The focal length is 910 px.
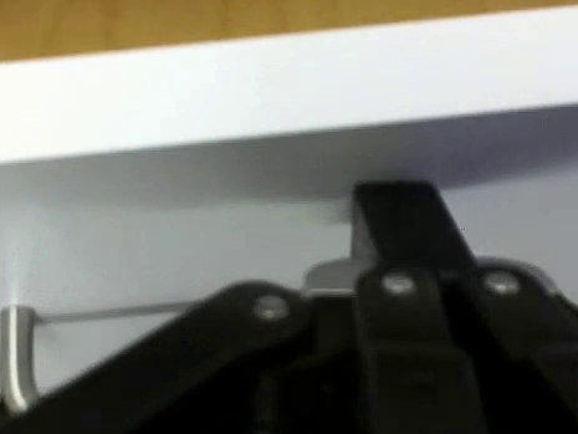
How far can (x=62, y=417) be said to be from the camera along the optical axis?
0.326ft

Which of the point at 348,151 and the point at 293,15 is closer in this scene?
the point at 348,151

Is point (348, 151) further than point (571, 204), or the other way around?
point (571, 204)

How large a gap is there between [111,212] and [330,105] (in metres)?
0.046

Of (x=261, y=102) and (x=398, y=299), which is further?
(x=261, y=102)

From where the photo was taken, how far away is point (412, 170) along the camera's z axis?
16.3 centimetres

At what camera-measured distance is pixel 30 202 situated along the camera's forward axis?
0.512ft

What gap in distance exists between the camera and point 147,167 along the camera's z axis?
0.150 metres

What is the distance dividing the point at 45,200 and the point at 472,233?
0.292 ft

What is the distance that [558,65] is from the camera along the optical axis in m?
0.152

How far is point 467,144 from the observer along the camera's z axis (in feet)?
0.517

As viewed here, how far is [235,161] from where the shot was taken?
152 millimetres

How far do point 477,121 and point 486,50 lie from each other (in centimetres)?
1.2

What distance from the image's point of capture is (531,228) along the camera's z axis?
0.196m

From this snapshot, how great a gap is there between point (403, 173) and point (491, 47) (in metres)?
0.027

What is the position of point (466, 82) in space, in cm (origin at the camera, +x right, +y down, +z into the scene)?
(2.9, -2.2, 15.0)

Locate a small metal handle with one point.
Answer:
[18, 351]

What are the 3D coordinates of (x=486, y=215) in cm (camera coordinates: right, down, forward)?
(3.9, -0.1, 18.7)
